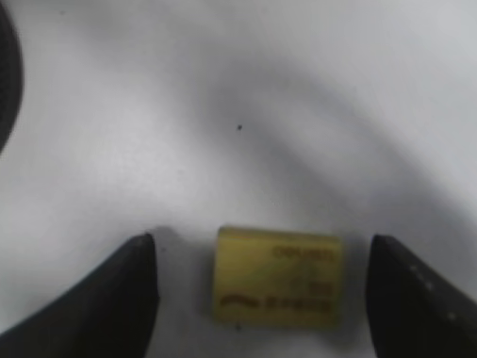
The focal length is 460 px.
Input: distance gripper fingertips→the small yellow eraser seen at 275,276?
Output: 0.5 centimeters.
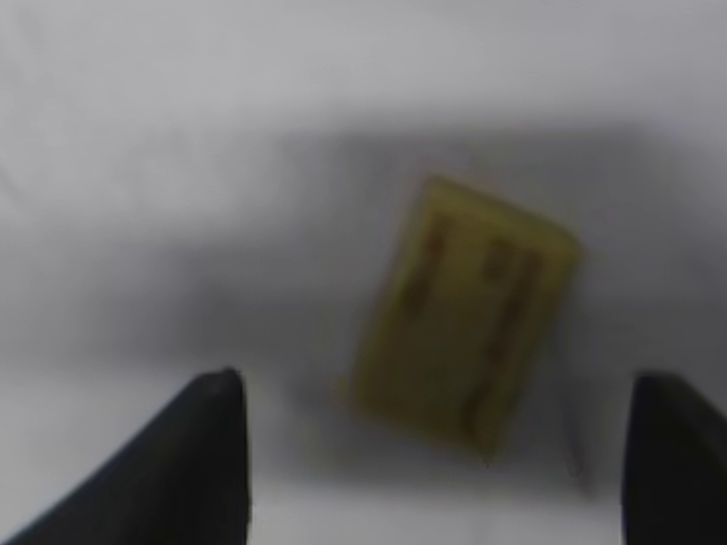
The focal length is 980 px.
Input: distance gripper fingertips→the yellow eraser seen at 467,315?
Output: 2.4 centimeters.
